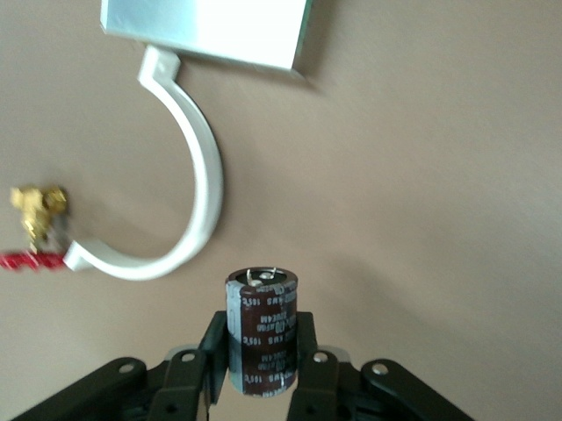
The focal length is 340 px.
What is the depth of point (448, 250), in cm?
21.6
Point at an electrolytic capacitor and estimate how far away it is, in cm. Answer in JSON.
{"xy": [262, 317], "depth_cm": 13.0}
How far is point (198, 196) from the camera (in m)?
0.234
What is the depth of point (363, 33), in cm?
20.3
